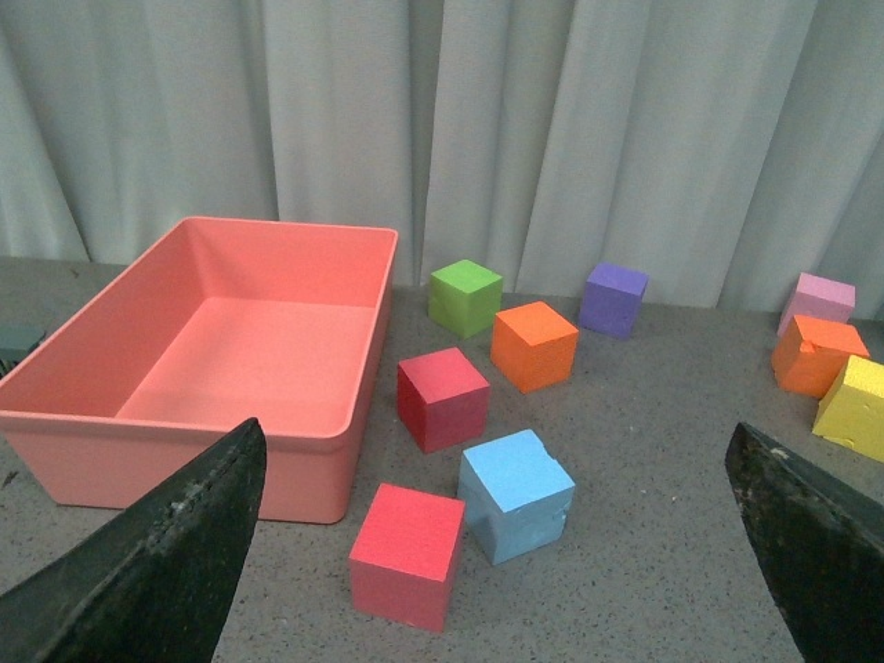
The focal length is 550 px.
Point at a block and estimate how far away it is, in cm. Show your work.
Location: (406, 549)
Opposite edges: (389, 619), (419, 491)
Size in pixels = sqrt((419 - 389)^2 + (619 - 491)^2) = 131 px
Physical size ≈ 8.0 cm
Distance from the camera = focal length * physical size / size in pixels = 550 * 8.0 / 131 = 33.6 cm
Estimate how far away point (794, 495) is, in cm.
8.1
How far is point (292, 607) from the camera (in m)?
0.35
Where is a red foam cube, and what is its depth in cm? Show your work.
Location: (444, 397)
Opposite edges: (431, 354), (456, 444)
Size in pixels = sqrt((456 - 431)^2 + (444 - 354)^2) = 93 px
Physical size ≈ 8.2 cm
Distance from the camera = focal length * physical size / size in pixels = 550 * 8.2 / 93 = 48.5 cm
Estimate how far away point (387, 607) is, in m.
0.34
